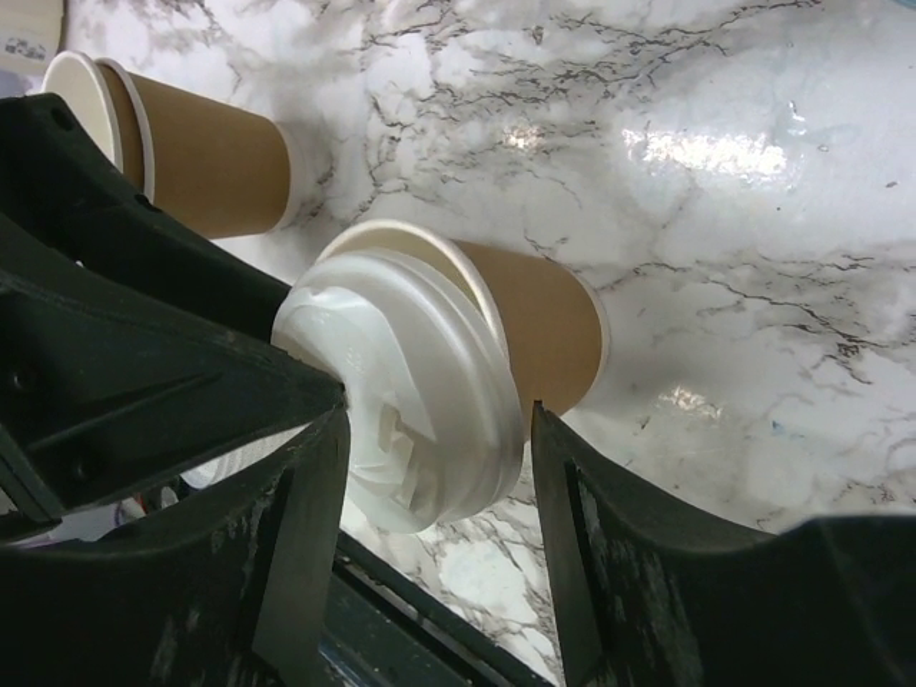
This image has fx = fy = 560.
Operator: To close the gap between the paper cup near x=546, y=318 and the lid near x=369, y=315 by moving only the lid, which way should the arm slide it in the image, left or right?
(a) left
(b) right
Robot: b
Operator: Which side of the paper cup needs a block so the lid can't slide sideways into it, left or right, from the camera's view?
(a) right
(b) left
Robot: b
